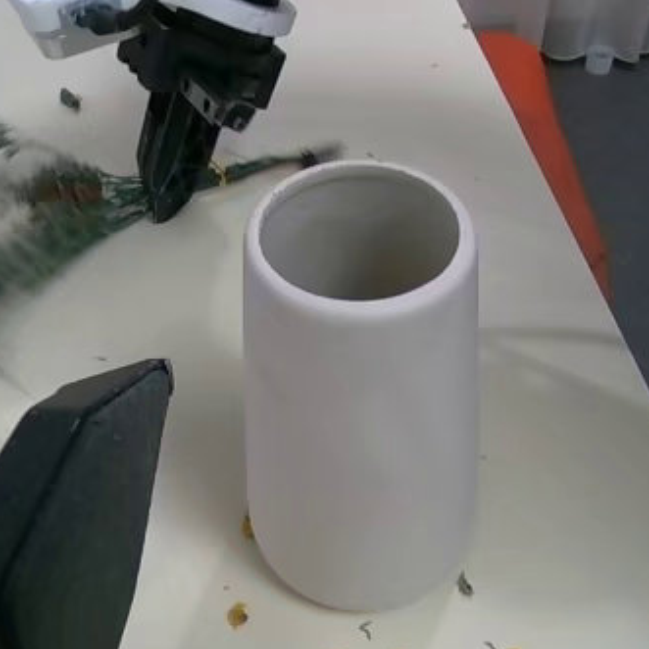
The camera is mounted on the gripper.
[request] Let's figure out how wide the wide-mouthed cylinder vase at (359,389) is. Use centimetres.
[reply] 6.3 cm
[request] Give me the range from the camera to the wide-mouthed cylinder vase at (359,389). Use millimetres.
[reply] 187 mm
